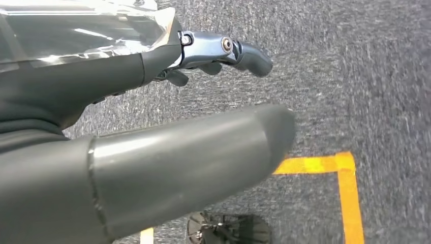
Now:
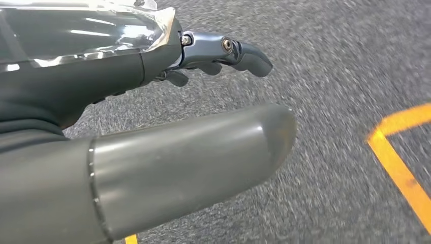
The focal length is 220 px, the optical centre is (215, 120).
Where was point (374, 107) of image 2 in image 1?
[306, 68]
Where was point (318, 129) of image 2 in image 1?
[260, 89]
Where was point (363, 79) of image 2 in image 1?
[298, 44]
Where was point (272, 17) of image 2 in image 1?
out of view
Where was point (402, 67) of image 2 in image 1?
[330, 32]
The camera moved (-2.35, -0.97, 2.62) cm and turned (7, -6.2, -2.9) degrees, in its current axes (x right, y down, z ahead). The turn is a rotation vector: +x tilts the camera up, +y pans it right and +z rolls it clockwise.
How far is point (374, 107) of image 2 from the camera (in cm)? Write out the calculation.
Match in image 1: (306, 68)
Lens distortion: small
Without the rotation = (306, 68) rotated by (-7, 6.2, 2.9) degrees = (335, 99)
Disparity in x = 335 − 374 = -39 px
Pixels from centre = 335 − 215 = 120 px
Depth = (focal length × move right − pixels from centre × move ahead) / disparity = (220 × (-2.35) − 120 × 2.62) / (-39) = (-517 − 314.4) / (-39) = -831.4 / (-39) = 21.3 cm
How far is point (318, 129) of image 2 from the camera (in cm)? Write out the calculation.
Match in image 1: (260, 89)
Lens distortion: small
Without the rotation = (260, 89) rotated by (-7, 6.2, 2.9) degrees = (286, 119)
Disparity in x = 286 − 318 = -32 px
Pixels from centre = 286 − 215 = 71 px
Depth = (focal length × move right − pixels from centre × move ahead) / disparity = (220 × (-2.35) − 71 × 2.62) / (-32) = (-517 − 186.02) / (-32) = -703.02 / (-32) = 22.0 cm
